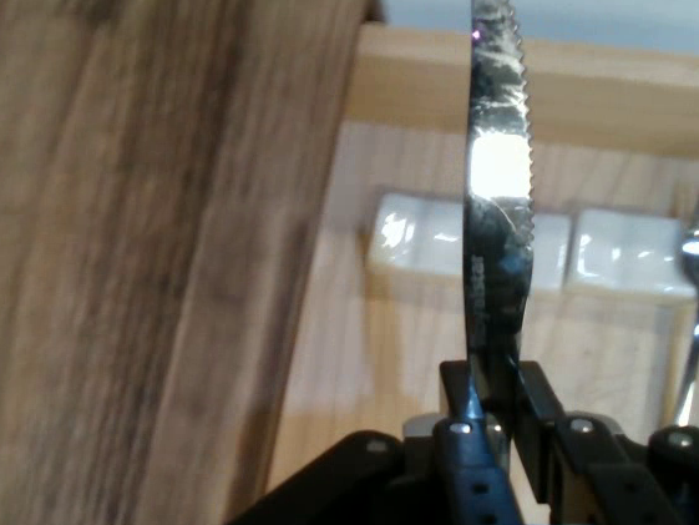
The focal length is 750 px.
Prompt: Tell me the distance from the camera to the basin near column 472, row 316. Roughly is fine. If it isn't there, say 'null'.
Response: null

Prompt: Could you estimate how far pixel column 556, row 52 is from the camera? Roughly is fine.
Response: 349 millimetres

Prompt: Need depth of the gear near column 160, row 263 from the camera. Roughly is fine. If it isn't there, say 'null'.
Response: null

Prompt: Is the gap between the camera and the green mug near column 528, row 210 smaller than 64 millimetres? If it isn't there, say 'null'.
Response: null

